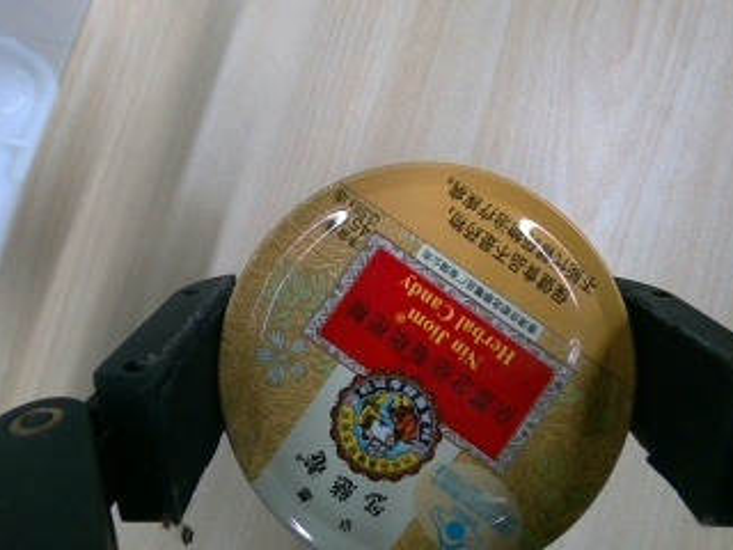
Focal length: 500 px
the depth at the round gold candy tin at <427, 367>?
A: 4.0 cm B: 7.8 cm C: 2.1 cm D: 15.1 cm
B
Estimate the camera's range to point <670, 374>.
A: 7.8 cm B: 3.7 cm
A
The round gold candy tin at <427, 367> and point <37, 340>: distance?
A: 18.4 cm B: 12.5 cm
B
